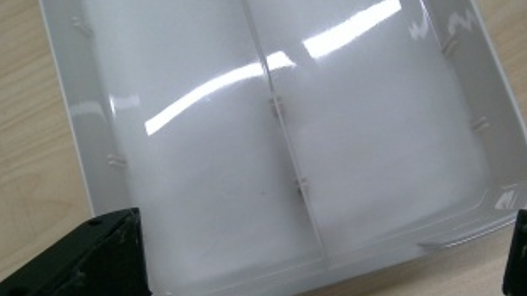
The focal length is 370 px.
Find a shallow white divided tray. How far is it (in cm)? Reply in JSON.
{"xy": [300, 125], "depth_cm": 17.3}
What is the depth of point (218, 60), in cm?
18.0
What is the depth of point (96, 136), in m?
0.185
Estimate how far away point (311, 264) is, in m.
0.168
